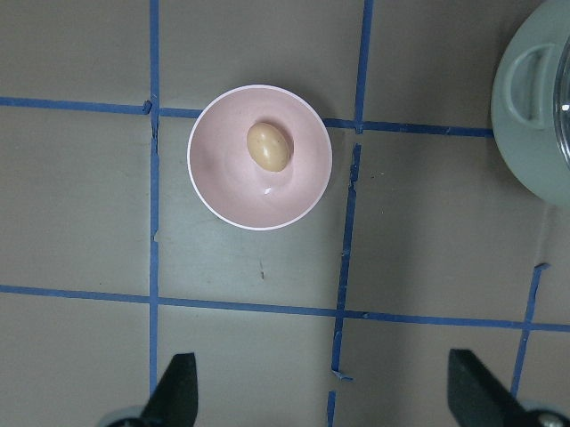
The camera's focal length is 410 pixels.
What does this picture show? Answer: It shows a robot gripper's view of a blue-lined grey surface with a pink bowl holding an egg-shaped object and part of a pale green container.
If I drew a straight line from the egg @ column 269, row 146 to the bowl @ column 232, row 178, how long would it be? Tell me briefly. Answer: Roughly 6.8 cm.
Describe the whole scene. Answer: A pink bowl holding a small tan, egg-shaped object sits on a grey surface marked with a grid of blue lines. Part of a pale green, rounded container with a handle shows at the right edge. Two dark gripper fingers reach in from the bottom of the view.
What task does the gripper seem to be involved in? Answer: Possibly picking up or placing an object
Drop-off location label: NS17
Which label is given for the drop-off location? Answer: The drop-off location label is NS17.
